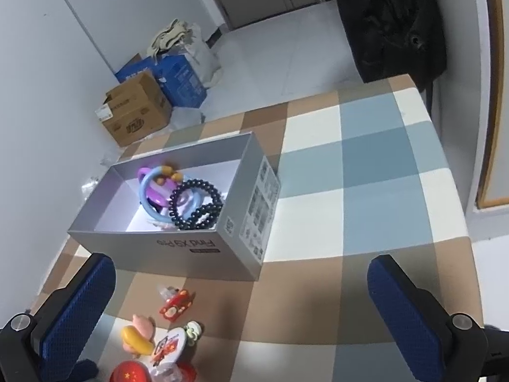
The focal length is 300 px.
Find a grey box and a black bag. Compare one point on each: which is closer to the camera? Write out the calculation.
Grey box: pixel (252, 209), depth ≈ 21.8 cm
Black bag: pixel (388, 10), depth ≈ 37.1 cm
Compare the depths: 21.8 < 37.1
Closer to the camera: grey box
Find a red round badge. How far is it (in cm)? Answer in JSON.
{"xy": [129, 380], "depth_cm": 17.2}
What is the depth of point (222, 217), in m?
0.181
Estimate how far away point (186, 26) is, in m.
1.490
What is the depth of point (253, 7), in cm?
236.1
